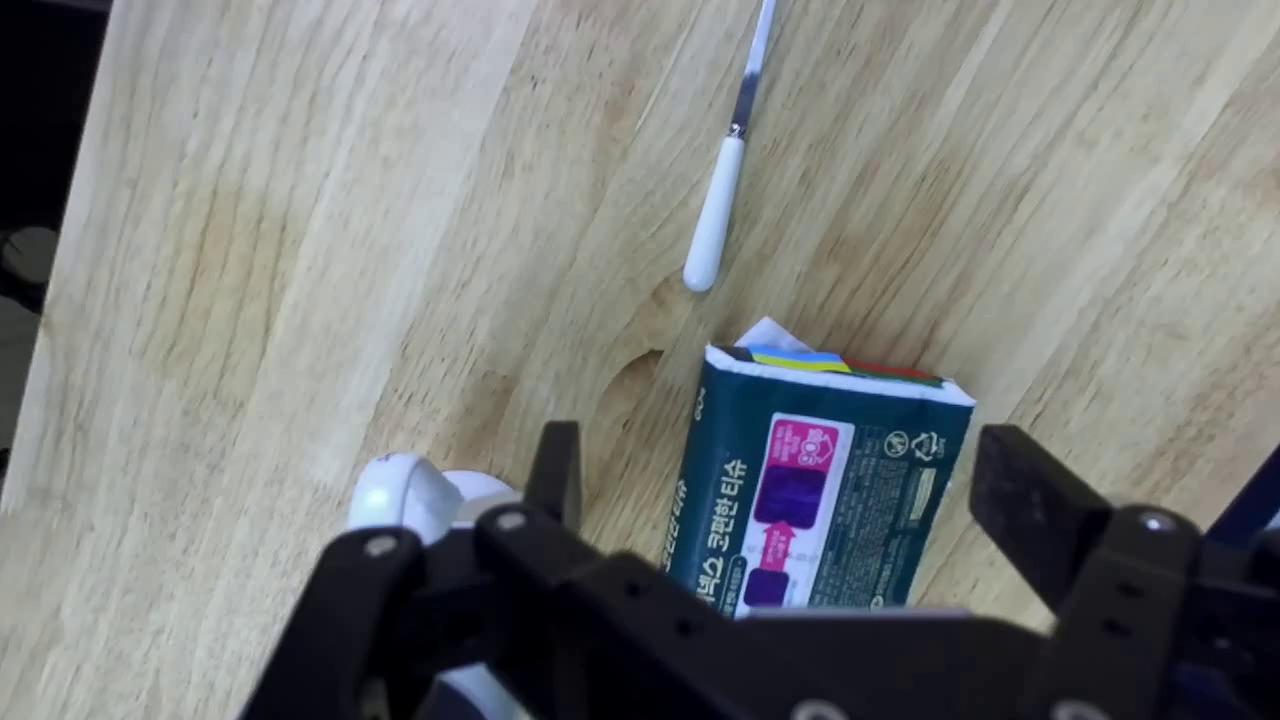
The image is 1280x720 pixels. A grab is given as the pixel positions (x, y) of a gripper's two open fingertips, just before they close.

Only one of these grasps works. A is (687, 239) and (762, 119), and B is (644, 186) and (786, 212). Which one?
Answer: B

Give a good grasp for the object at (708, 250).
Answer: [[679, 182], [760, 204]]

